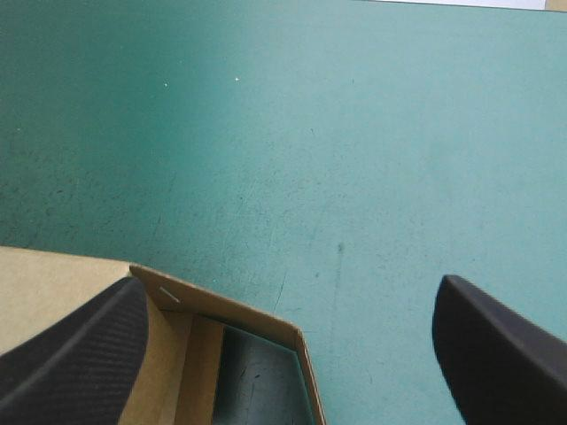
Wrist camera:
Of the two, pixel (296,401) and pixel (192,235), which one is farther back? Tell me briefly. Pixel (192,235) lies farther out.
What's the spatial distance between pixel (401,226) and pixel (296,401)? Tell me briefly. Around 0.200 meters, point to point.
If I'm looking through this camera, how far away is pixel (244,189)? Tell me briefly. I'd say 0.478 meters.
Check: pixel (563,294) nearer than 1 meter to camera? True or false? true
Range to pixel (401,226)? Tell me briefly. The depth is 0.459 meters.
What's the depth of pixel (193,335) in this frame? Tell me briefly. It's about 0.407 meters away.
What is the true 3D distance from pixel (193,335) to pixel (244,189)? Tell me briefly. 0.159 meters
